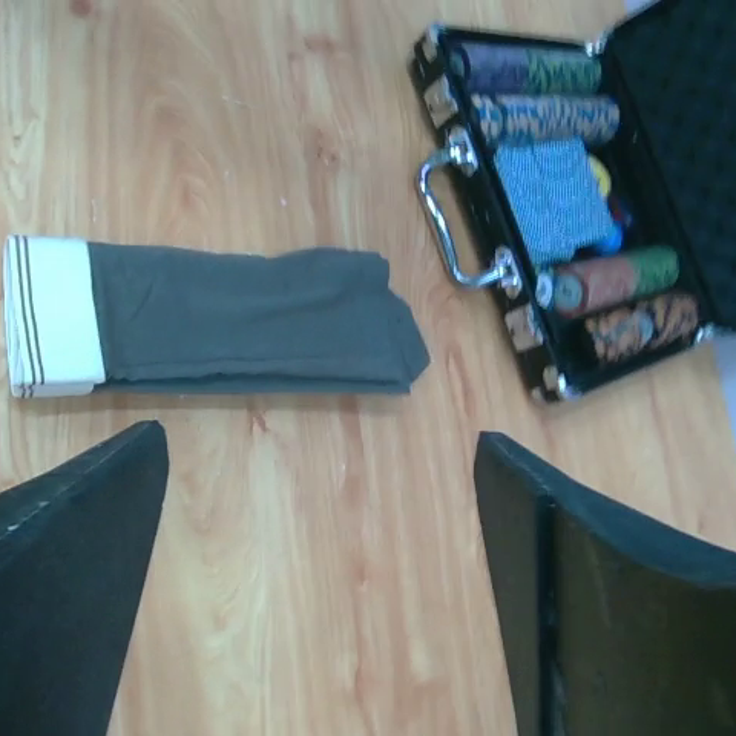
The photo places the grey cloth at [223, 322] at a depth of 13.8 inches.
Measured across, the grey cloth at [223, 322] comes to 3.1 inches.
